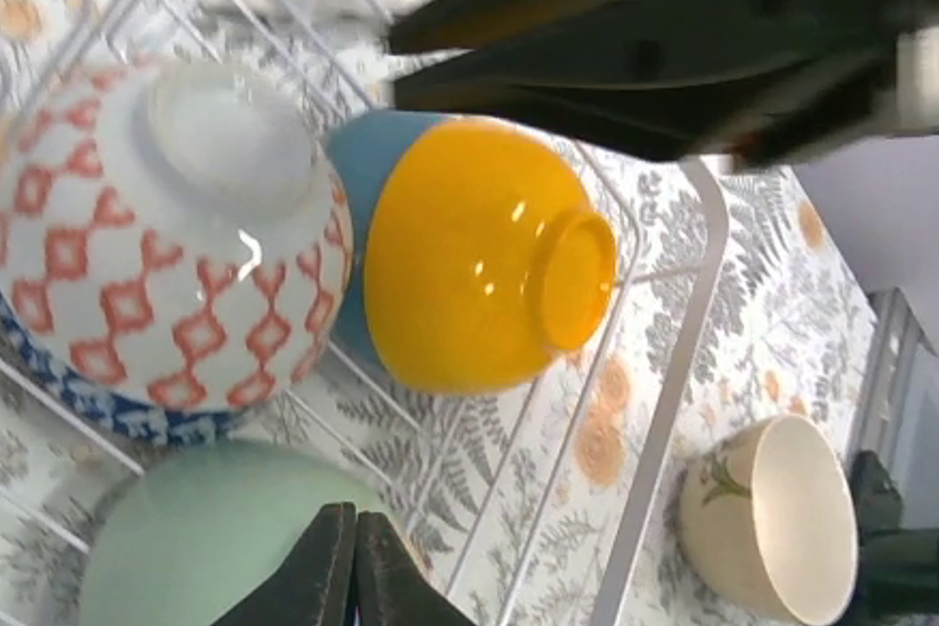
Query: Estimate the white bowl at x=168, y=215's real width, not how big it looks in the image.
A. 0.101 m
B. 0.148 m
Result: A
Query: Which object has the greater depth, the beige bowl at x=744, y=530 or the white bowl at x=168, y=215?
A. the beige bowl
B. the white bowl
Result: A
